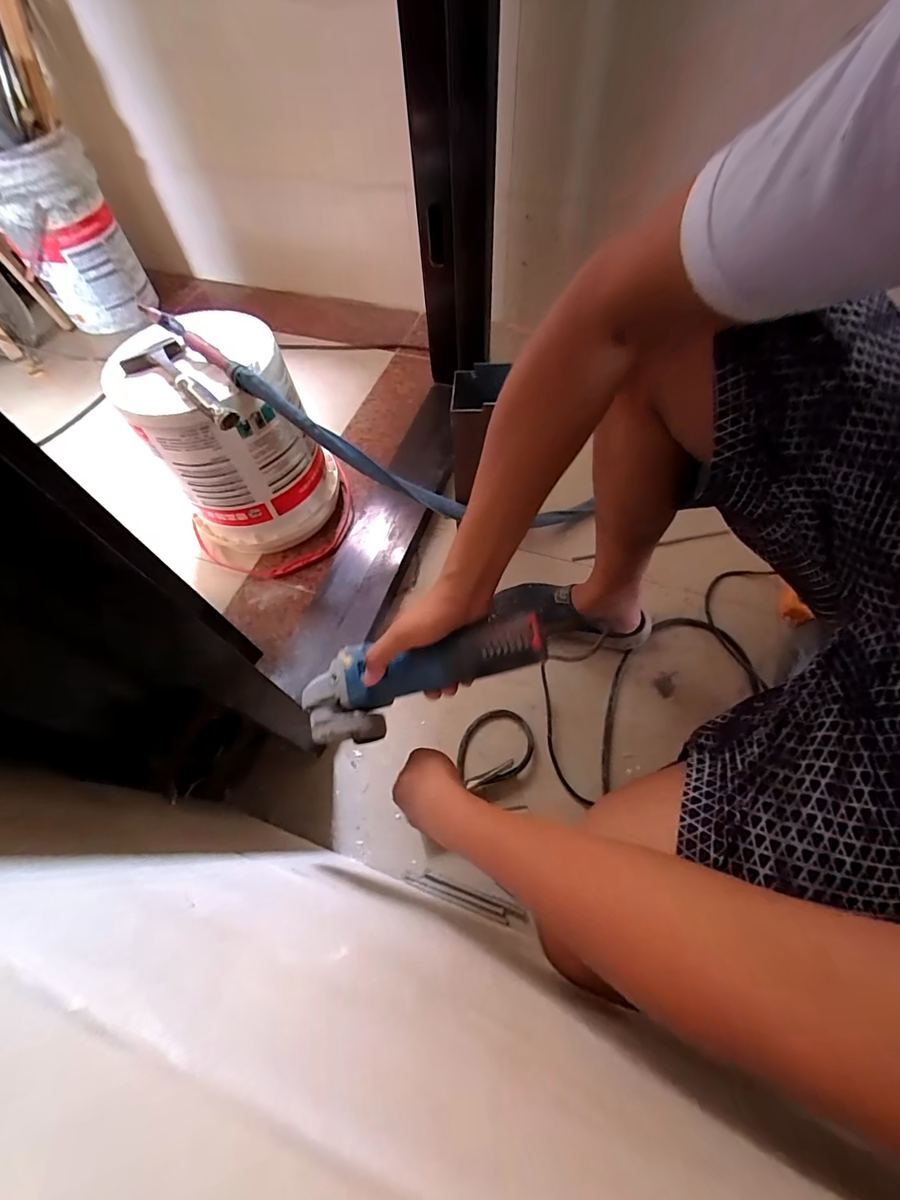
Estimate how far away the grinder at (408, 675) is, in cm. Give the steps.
Edges: (302, 707), (546, 655)
True span ≈ 26.0 cm
Span in the image = √((546 - 302)² + (707 - 655)²) = 249 px
Focal length ≈ 440 px
Depth = focal length × true span / span in the image = 440 × 26.0 / 249 = 45.9 cm
